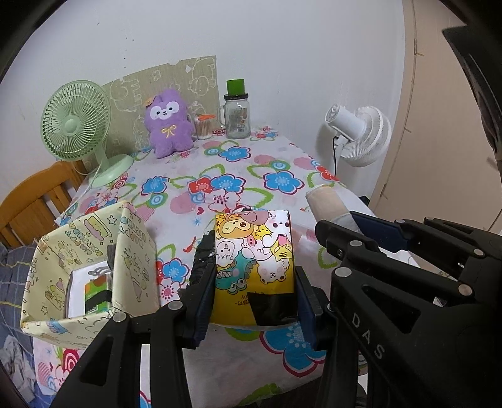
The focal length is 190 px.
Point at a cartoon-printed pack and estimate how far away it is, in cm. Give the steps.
Pixel: (254, 267)
Endpoints: (216, 268), (294, 269)
Apparent size = √((294 - 216)² + (269 - 268)²) = 78 px
True size ≈ 4.4 cm
Depth = focal length · true size / apparent size = 190 · 4.4 / 78 = 10.7 cm
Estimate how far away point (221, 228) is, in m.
0.119
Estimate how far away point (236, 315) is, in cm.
9.0
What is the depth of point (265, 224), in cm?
12.2
